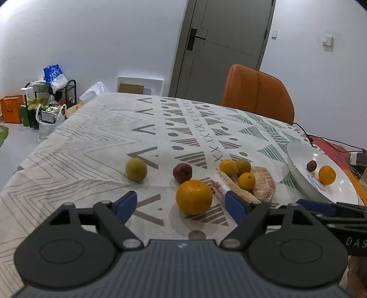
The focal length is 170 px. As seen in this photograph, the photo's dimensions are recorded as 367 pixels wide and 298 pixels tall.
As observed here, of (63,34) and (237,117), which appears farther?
(63,34)

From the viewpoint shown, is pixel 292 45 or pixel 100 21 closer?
pixel 292 45

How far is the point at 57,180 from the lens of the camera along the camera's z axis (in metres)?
0.165

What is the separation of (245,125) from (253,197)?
0.850 ft

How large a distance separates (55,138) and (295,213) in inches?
12.57

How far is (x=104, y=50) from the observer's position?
1.292 m

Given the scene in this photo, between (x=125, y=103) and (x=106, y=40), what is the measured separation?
1.394 meters

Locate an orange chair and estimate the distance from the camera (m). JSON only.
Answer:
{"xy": [256, 91], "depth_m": 0.775}

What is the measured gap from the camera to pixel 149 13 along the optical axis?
1.148 metres

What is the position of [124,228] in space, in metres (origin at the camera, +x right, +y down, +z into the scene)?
(-0.026, 0.034, 0.069)

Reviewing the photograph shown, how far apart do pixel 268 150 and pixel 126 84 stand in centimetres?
151.5

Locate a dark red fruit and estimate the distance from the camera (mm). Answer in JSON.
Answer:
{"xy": [182, 172], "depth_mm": 206}

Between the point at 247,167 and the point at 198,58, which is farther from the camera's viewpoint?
the point at 198,58

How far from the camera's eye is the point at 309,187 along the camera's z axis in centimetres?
20.5

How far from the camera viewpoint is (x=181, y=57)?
144.7 cm

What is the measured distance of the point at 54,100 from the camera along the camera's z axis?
1.325m

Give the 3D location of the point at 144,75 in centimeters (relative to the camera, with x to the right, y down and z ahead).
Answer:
(-36.2, -75.3, 150.5)

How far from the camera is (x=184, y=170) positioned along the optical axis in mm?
206

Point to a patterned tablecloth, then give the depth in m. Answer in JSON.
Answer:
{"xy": [103, 142], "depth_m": 0.242}

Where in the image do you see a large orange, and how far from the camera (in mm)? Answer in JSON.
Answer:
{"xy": [194, 197], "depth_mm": 161}

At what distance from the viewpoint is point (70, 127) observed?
261 mm

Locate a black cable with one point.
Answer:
(305, 131)

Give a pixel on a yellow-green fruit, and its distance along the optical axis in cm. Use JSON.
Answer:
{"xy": [136, 169], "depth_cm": 19.3}
